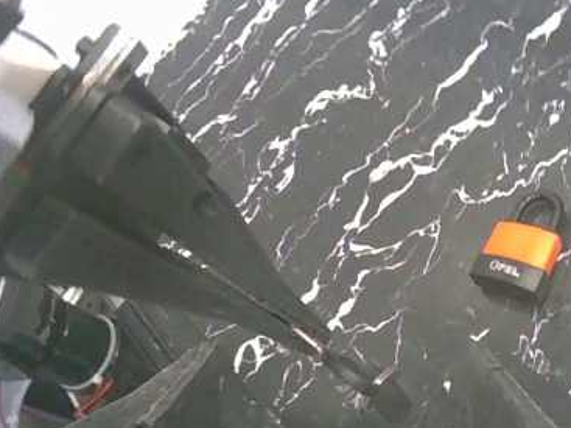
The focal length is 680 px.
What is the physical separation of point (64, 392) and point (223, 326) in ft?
0.54

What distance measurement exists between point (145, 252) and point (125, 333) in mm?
381

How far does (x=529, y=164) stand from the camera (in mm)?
445

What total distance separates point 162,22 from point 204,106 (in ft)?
0.56

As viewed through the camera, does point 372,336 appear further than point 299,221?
No

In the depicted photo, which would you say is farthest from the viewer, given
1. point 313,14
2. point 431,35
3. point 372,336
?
point 313,14

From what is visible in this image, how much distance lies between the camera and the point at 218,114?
65.5 cm

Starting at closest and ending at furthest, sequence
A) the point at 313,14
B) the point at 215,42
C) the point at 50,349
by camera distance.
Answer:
the point at 50,349 → the point at 313,14 → the point at 215,42

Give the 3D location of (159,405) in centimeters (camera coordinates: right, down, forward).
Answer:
(-2.1, 3.2, 11.1)

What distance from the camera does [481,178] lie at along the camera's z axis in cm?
46.1

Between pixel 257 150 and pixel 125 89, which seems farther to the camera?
pixel 257 150

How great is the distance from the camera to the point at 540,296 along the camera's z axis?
389mm

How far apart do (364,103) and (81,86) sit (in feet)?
1.27

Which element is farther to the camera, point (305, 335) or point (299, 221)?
point (299, 221)

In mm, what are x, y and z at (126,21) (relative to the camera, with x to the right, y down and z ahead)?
(-174, -213, 790)

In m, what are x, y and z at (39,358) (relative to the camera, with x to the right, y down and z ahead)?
(-0.177, 0.106, 0.503)

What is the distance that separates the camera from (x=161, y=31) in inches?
30.89

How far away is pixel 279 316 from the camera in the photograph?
245mm

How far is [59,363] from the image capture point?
518mm

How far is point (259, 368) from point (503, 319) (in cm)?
18.2

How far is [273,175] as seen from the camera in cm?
57.6

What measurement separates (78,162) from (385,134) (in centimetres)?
37.0

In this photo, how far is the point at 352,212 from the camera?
1.672ft
